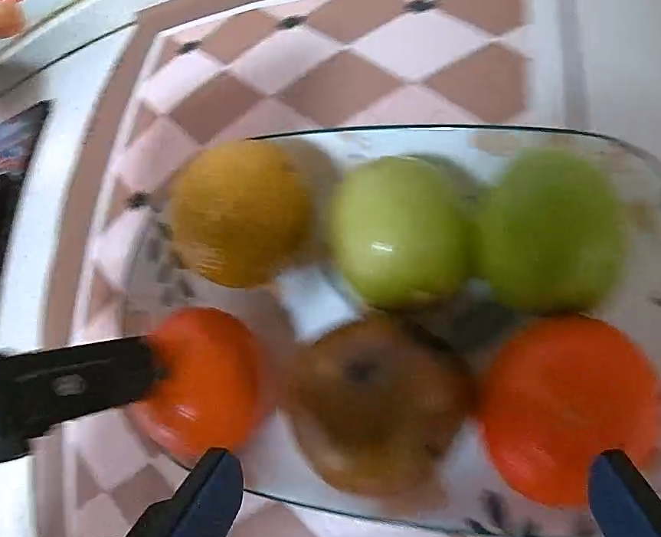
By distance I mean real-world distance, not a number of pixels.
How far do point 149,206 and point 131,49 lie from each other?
0.549ft

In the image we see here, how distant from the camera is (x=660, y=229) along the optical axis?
0.15 m

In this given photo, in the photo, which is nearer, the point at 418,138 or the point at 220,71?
the point at 418,138

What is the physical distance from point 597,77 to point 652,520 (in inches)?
8.21

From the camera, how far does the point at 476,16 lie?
0.23 metres

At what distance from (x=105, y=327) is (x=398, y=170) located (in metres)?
0.21

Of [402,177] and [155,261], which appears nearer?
[402,177]

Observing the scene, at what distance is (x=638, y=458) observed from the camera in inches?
4.34

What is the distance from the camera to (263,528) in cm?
20.2

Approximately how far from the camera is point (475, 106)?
21.4 cm

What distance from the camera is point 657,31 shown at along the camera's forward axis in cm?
18.8

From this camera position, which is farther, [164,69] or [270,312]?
[164,69]

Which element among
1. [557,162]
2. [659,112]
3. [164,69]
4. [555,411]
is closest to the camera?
[555,411]

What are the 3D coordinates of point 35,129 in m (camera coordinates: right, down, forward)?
(-0.284, -0.137, 0.372)

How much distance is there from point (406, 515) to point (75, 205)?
301 mm

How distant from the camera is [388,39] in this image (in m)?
0.24

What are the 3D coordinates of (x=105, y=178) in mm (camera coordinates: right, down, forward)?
(-160, -66, 304)

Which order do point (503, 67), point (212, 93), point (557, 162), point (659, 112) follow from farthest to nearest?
point (212, 93), point (503, 67), point (659, 112), point (557, 162)

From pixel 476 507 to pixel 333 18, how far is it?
0.895 ft

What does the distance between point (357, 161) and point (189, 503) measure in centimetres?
15.8

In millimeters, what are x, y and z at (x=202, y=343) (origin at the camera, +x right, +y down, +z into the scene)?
(-49, 27, 175)

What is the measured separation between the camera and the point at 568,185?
0.441 ft

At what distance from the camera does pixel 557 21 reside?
8.27 inches
